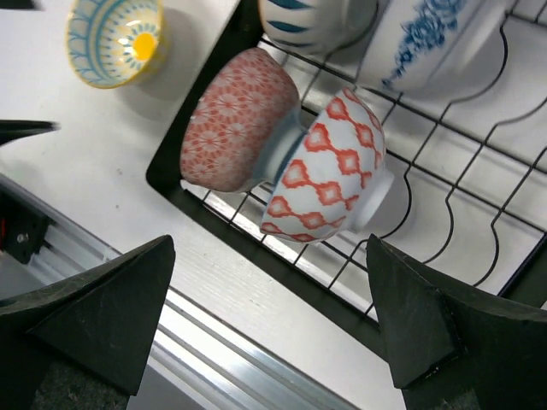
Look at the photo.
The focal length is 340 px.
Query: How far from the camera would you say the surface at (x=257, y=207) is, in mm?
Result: approximately 319 mm
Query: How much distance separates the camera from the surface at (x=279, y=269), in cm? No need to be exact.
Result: approximately 28 cm
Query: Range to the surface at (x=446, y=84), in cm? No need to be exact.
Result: approximately 27 cm
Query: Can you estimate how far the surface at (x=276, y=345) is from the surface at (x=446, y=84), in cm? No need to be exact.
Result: approximately 28 cm
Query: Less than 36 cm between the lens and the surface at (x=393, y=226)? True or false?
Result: true
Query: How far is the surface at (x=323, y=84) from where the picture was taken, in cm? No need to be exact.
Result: approximately 30 cm
